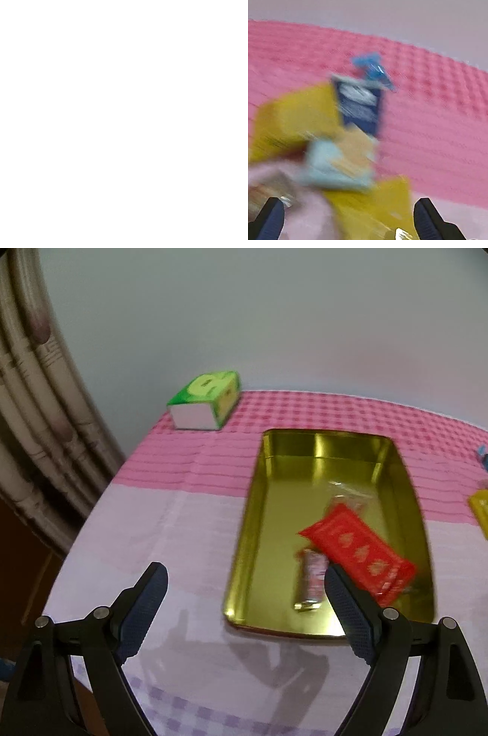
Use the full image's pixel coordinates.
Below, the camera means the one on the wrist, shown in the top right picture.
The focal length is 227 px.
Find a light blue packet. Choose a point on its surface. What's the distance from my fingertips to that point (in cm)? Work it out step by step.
Where the fingertips would meet: pixel (349, 203), depth: about 12.9 cm
Light blue packet: pixel (335, 168), depth: about 17.4 cm
Forward = object depth - fingertip depth = 17.4 - 12.9 = 4.5 cm
Right of the fingertips: about -1.1 cm
Down from the fingertips: about -1.5 cm
Distance = sqrt(forward^2 + right^2 + down^2) = sqrt(4.5^2 + (-1.1)^2 + (-1.5)^2) = 4.9 cm
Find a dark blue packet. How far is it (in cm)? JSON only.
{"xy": [360, 106], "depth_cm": 20.8}
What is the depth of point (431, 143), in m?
0.24
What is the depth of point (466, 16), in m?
0.32
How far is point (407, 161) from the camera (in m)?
0.22
